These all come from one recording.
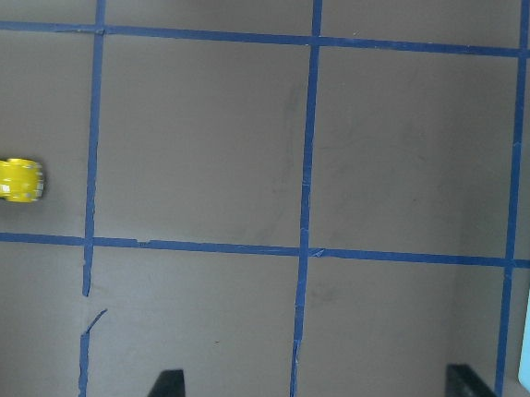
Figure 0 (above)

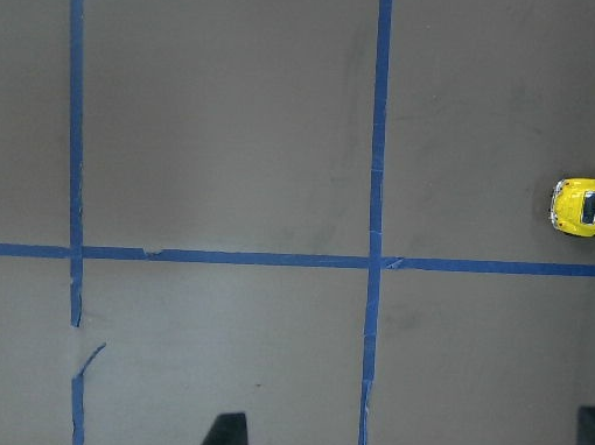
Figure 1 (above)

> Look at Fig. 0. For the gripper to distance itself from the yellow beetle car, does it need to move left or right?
right
